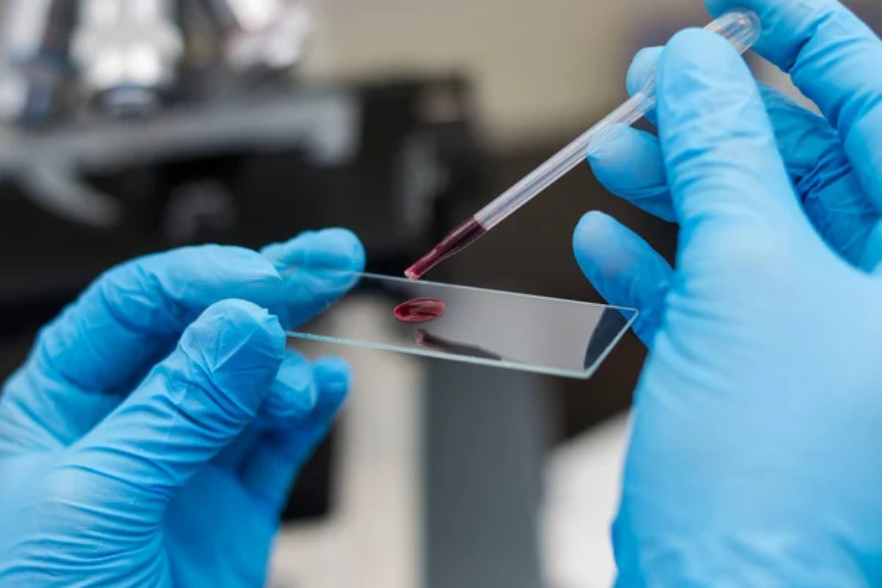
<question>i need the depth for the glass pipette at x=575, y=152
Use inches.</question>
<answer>8.5 in</answer>
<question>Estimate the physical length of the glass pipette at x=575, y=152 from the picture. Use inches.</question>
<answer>3.3 in</answer>
